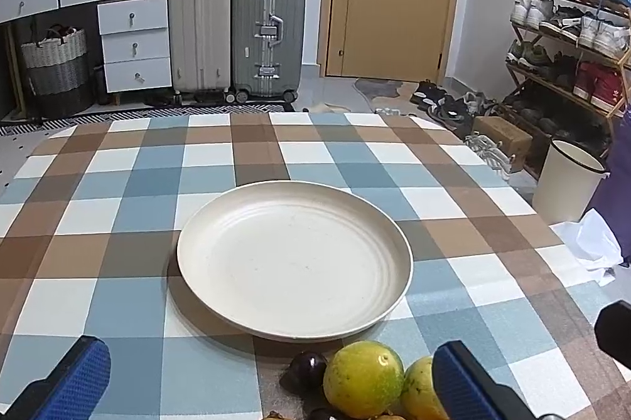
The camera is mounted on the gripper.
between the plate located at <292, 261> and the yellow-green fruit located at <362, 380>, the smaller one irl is the yellow-green fruit.
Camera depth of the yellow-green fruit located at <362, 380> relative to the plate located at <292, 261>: closer.
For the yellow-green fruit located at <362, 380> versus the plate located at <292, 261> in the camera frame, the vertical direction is down.
